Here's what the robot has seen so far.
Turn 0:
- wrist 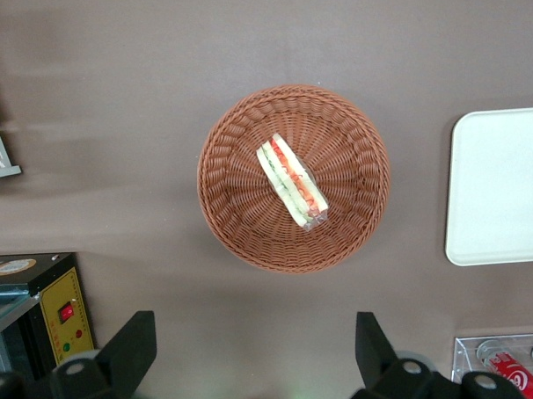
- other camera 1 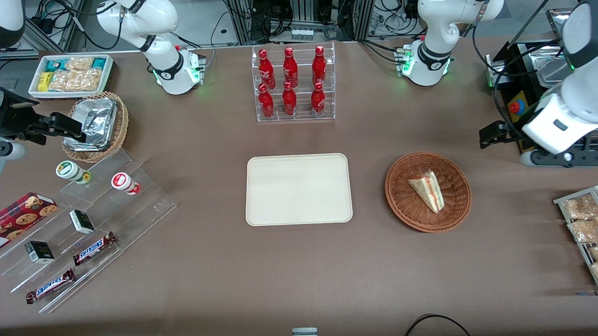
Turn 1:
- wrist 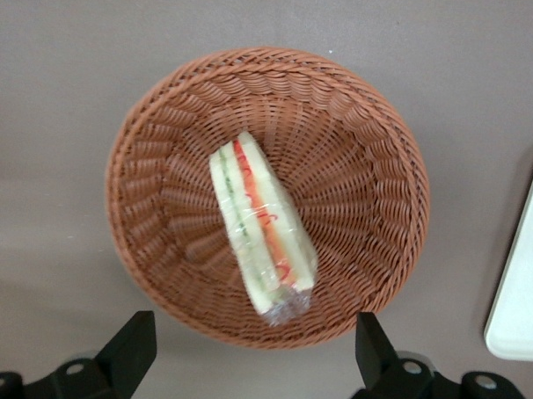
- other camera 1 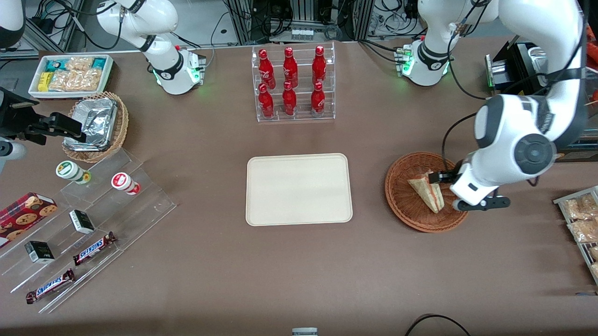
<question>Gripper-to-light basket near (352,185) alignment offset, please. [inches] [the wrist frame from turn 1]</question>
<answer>Right 3.2 in and up 1.7 in</answer>
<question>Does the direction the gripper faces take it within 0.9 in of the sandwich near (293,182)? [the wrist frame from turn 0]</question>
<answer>No</answer>
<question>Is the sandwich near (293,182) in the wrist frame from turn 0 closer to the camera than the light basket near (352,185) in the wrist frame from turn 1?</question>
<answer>No</answer>
